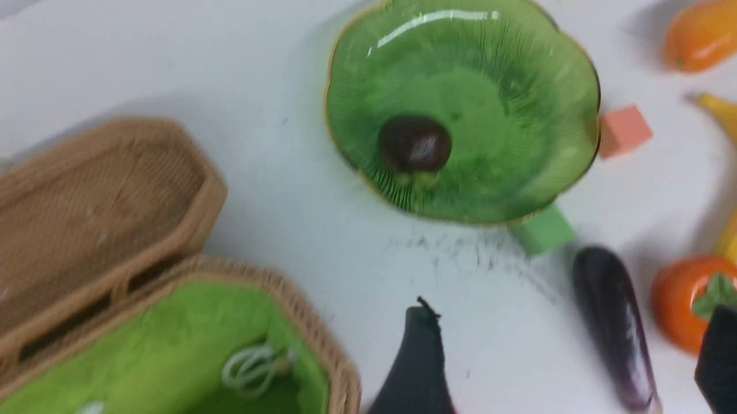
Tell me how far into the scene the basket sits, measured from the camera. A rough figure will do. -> ~41 cm
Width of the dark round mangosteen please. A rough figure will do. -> ~6 cm
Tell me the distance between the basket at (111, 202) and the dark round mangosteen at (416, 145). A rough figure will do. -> ~25 cm
